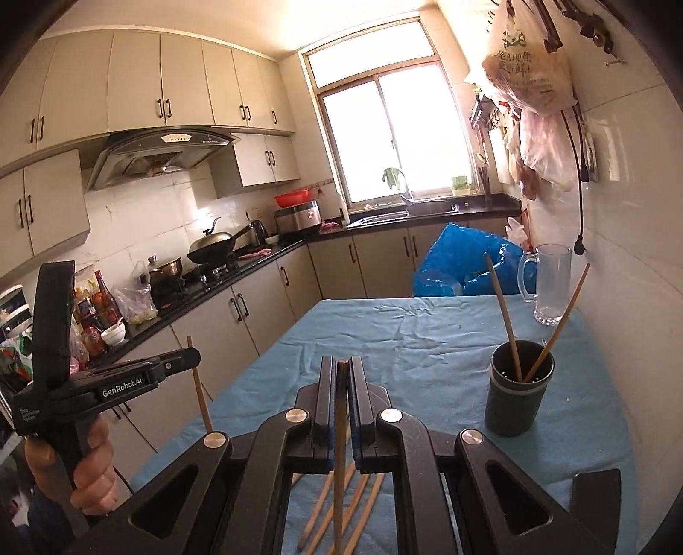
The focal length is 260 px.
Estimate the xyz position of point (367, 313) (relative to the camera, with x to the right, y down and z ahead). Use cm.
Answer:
(7.5, 4.0, 62.1)

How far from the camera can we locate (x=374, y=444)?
0.070 metres

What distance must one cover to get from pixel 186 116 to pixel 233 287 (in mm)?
1007

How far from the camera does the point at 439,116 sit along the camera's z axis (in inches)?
59.03

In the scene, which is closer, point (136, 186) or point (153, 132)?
point (153, 132)

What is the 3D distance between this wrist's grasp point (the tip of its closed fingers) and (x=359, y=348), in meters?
0.378

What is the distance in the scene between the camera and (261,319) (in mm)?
1317

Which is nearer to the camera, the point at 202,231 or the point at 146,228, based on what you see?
the point at 146,228

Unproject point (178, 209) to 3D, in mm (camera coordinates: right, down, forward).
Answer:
(-955, -524, 1322)

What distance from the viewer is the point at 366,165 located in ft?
6.218

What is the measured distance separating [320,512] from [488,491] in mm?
253

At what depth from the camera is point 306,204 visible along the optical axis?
67.76 inches

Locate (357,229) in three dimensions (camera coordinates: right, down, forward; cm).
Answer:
(12.6, -40.7, 155.4)

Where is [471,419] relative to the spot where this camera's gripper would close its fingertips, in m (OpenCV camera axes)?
(0.174, 0.123, 0.150)

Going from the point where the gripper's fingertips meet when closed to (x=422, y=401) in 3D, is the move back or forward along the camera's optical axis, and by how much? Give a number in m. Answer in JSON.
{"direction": "forward", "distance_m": 0.209}

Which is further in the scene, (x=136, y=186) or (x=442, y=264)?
(x=136, y=186)

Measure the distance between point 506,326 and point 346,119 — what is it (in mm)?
2118

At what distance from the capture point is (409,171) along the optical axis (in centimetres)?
179.1

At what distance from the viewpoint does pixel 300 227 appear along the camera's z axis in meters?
1.698

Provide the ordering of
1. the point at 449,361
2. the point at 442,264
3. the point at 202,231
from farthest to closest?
1. the point at 202,231
2. the point at 442,264
3. the point at 449,361

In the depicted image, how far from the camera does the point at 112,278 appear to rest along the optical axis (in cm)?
96.1

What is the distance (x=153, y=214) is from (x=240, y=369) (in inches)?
39.43

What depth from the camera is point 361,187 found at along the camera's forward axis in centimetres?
199.2

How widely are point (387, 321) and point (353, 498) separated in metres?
0.395

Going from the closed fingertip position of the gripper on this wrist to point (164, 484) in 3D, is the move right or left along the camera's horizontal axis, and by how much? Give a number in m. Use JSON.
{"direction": "left", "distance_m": 0.046}

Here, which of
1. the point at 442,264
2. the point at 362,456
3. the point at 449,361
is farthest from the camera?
the point at 442,264

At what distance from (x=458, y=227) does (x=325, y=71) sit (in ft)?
6.422
